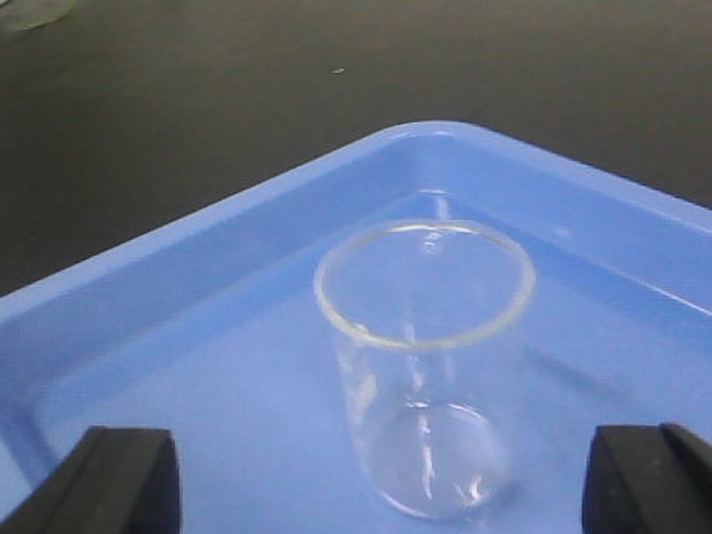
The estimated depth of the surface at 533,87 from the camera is 0.507 m.
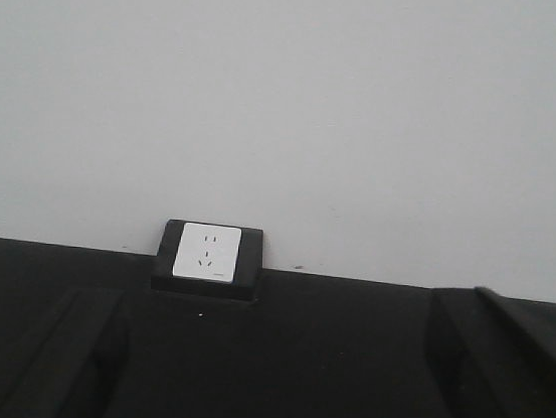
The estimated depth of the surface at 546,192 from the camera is 0.689 m.
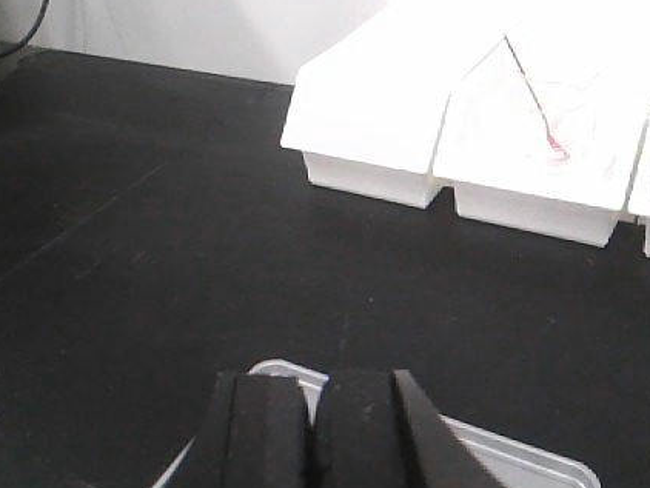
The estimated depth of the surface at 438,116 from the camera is 0.648 m.
